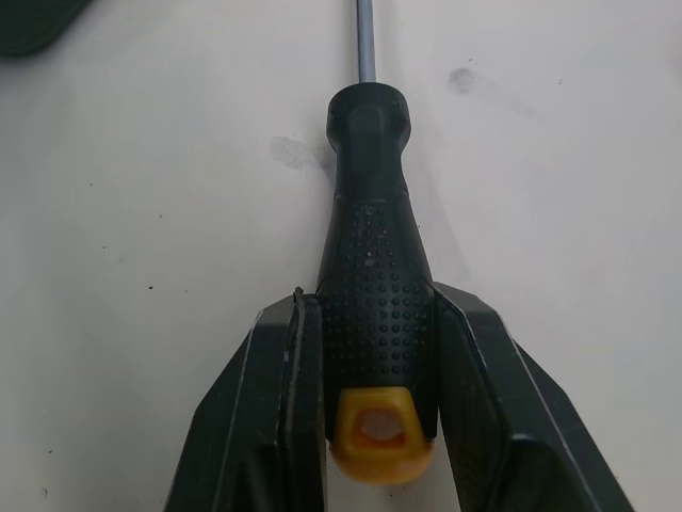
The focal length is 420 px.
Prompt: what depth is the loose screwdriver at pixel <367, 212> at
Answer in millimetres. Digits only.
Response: 86

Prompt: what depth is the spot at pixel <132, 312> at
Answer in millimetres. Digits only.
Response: 104

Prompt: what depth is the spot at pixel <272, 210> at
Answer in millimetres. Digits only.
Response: 111

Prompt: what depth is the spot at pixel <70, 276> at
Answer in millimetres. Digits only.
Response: 109

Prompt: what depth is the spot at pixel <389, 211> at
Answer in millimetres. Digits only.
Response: 86

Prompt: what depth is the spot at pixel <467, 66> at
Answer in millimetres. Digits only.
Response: 122

